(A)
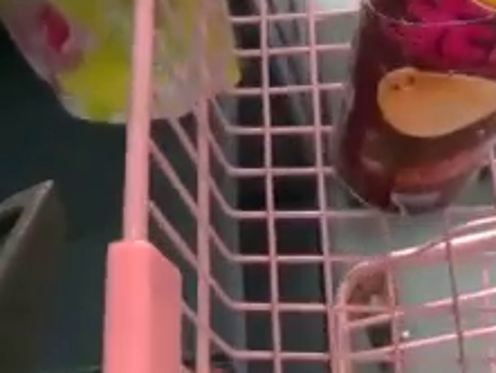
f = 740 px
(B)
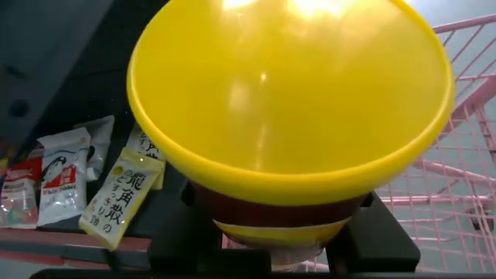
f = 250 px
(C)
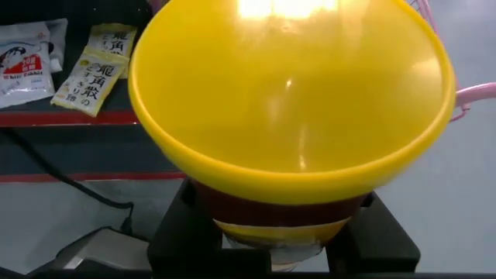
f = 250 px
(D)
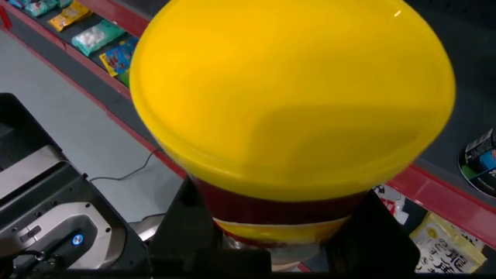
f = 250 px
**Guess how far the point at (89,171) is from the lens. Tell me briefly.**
Looks like 130.4 cm.

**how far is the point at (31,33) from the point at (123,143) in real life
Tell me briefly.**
I get 109.3 cm.

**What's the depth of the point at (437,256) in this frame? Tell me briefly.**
That's 58.1 cm.

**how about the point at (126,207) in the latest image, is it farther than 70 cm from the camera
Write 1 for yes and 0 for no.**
1

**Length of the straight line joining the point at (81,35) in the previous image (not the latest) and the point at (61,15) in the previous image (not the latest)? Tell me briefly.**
They're about 7.1 cm apart.

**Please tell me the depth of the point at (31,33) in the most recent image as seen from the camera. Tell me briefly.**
167.2 cm.

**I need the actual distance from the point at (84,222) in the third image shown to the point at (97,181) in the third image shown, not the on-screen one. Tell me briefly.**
About 16.6 cm apart.

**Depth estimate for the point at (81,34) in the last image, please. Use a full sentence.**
The camera is 99.9 cm from the point at (81,34) in the last image.

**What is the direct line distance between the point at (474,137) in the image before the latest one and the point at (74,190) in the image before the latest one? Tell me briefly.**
roughly 195.9 cm

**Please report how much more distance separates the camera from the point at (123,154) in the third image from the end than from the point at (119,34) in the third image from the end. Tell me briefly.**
Looks like 15.3 cm.

